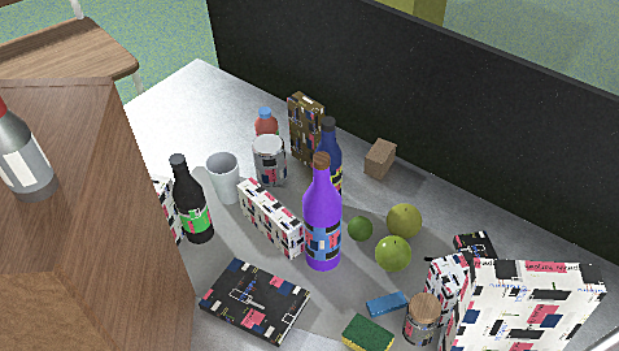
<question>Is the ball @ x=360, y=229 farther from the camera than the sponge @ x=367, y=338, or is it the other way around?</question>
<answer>the ball</answer>
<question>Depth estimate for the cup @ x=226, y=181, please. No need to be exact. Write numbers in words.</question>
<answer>one hundred eighteen centimetres</answer>
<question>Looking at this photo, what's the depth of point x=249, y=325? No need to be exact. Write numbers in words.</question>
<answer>one hundred one centimetres</answer>
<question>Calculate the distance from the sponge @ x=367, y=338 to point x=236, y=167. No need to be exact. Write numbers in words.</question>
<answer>forty-seven centimetres</answer>
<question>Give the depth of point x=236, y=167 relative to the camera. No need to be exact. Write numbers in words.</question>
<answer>one hundred eighteen centimetres</answer>
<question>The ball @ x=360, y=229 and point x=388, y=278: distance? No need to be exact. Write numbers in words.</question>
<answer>twelve centimetres</answer>
